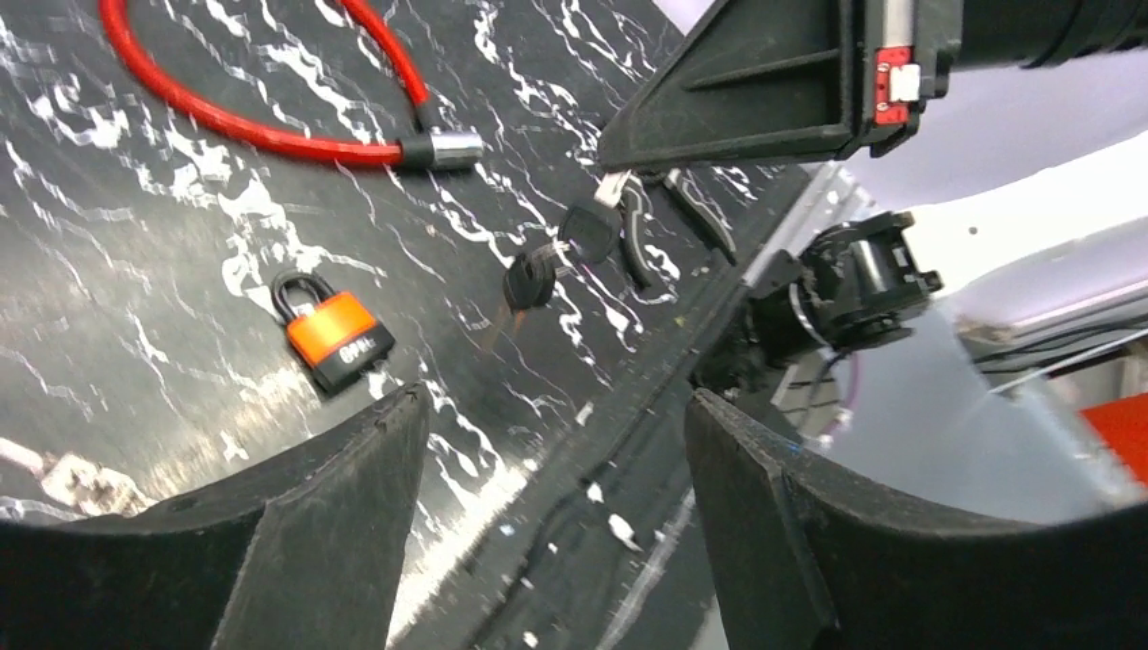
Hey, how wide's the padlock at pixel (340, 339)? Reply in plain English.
42 millimeters
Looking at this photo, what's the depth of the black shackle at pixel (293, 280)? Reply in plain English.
Close to 345 millimeters.
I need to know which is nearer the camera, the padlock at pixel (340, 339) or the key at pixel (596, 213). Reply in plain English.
Going with the key.
